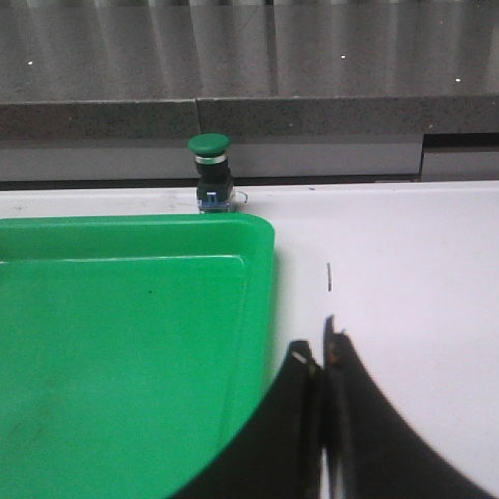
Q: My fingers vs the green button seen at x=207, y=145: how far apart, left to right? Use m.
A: 0.097 m to the left
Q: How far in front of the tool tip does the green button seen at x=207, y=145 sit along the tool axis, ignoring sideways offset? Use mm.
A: 350 mm
